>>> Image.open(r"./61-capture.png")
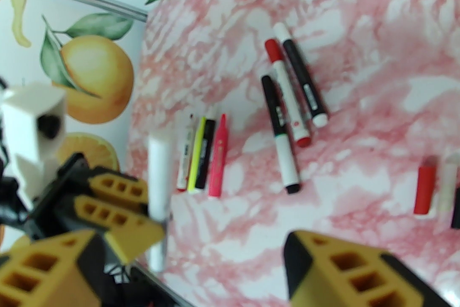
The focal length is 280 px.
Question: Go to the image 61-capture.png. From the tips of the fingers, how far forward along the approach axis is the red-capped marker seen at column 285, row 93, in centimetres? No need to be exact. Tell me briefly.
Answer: Estimated 21 cm.

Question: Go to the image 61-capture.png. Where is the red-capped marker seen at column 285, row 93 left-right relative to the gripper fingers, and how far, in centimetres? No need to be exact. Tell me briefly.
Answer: About 10 cm to the right.

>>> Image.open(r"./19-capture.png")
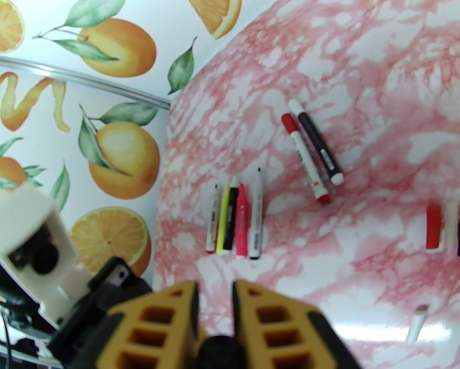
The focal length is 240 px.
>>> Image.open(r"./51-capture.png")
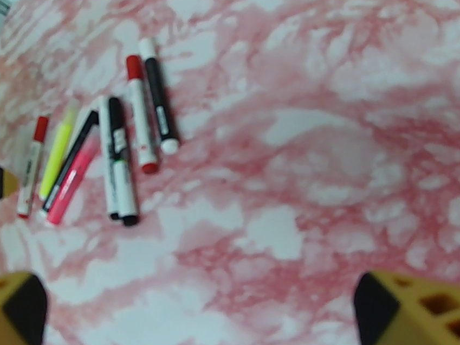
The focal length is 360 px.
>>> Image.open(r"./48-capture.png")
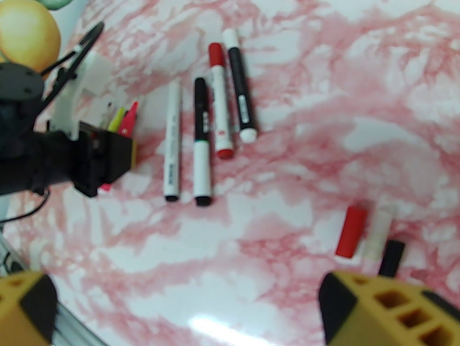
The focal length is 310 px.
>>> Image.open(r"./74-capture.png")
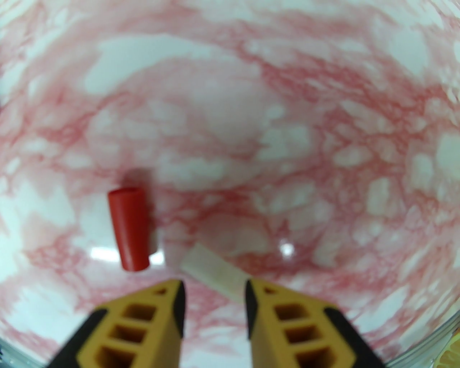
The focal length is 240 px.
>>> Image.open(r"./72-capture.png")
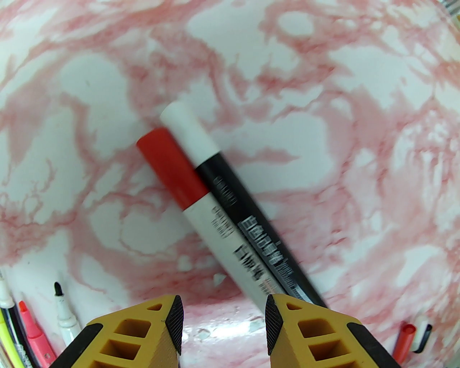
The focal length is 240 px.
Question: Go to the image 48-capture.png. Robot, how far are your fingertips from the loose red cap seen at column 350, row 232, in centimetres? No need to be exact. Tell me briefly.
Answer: My estimate: 15 cm.

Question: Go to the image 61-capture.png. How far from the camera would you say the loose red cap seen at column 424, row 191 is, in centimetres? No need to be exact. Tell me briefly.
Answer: Somewhere near 15 cm.

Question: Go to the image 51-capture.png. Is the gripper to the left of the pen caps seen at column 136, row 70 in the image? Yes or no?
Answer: No.

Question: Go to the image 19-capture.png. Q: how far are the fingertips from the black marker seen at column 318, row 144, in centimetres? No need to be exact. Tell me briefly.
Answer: roughly 23 cm

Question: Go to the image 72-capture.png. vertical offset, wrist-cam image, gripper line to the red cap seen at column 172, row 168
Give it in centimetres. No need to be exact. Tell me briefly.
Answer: Move 4 cm up.

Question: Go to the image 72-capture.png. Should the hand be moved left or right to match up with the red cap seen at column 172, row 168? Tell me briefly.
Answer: Left for the red cap seen at column 172, row 168.

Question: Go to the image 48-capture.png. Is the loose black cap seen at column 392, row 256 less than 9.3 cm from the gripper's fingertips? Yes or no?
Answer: No.

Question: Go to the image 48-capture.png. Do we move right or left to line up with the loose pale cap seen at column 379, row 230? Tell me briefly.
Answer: The loose pale cap seen at column 379, row 230? right.

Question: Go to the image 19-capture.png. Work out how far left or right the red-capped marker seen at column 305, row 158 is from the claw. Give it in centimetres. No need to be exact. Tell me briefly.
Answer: Roughly 11 cm to the right.

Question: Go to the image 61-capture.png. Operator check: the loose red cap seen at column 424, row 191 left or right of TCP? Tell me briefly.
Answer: From what I can see, right.

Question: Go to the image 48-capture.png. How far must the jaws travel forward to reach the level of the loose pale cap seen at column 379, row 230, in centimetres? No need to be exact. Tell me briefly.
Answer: Looks like 8 cm.

